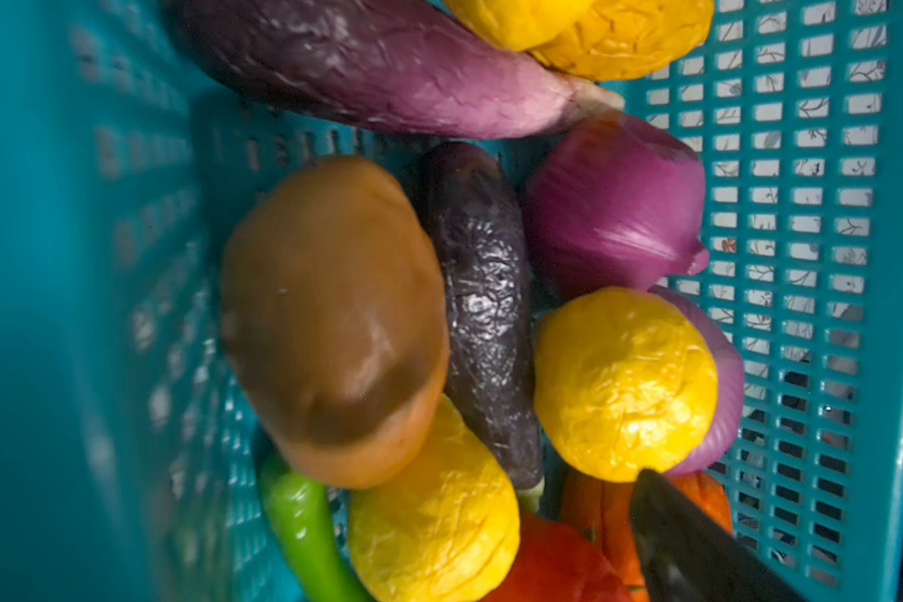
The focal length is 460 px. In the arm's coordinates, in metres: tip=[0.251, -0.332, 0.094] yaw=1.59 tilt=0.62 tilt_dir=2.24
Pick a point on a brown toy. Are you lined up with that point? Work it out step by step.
Brown toy: at (332, 313)
Where the gripper would land if it went straight down: (364, 465)
Error right in the picture ≈ -0.007 m
Error up in the picture ≈ 0.035 m
Picture right, in the arm's axes = (cos(yaw), sin(yaw)) = (cos(1.59), sin(1.59)) = (-0.019, 1.000)
Picture up, in the arm's axes = (-sin(yaw), cos(yaw)) = (-1.000, -0.019)
Move = error right * picture right + error up * picture up = -0.007 * (-0.019, 1.000) + 0.035 * (-1.000, -0.019) = (-0.035, -0.008) m
Target = tip + move = (0.251, -0.332) + (-0.035, -0.008) = (0.216, -0.340) m
Distance to move = sqrt((-0.035)^2 + (-0.008)^2) = 0.036 m
Lined up (within 0.02 m)? 0.036 >= 0.02, so no
